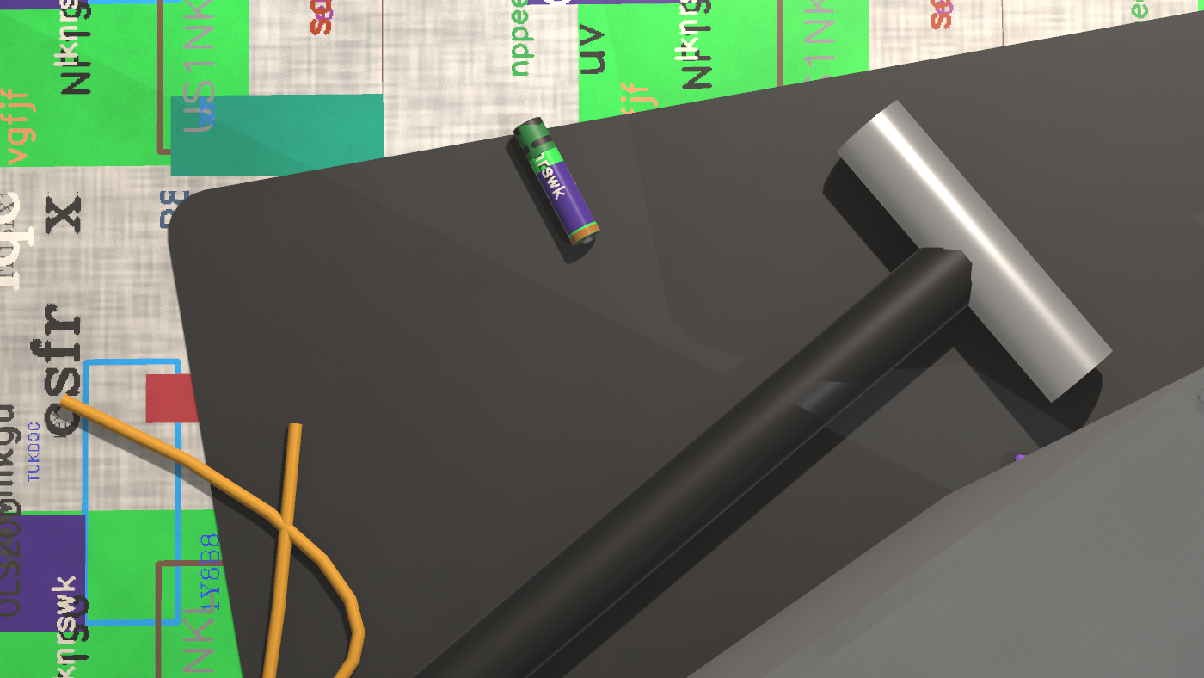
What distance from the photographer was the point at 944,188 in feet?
3.853

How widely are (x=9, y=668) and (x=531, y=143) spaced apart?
24.8 cm

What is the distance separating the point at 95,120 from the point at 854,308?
0.265m

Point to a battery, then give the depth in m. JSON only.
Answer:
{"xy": [556, 181], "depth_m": 1.190}

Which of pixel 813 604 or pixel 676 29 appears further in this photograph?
pixel 676 29

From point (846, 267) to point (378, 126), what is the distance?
165 millimetres

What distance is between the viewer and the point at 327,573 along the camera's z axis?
1.184 m

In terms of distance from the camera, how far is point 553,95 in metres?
1.204

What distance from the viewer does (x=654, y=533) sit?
3.821ft

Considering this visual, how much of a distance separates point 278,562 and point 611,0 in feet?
0.725

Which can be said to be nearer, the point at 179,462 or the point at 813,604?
the point at 813,604

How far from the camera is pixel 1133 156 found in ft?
3.942

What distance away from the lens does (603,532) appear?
1.167 m

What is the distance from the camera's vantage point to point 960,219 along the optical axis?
46.17 inches

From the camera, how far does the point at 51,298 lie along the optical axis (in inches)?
47.15

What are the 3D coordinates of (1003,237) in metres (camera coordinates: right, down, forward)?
(0.133, -0.034, 1.175)

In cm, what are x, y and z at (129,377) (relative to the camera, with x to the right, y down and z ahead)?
(-15.9, 1.3, 119.5)
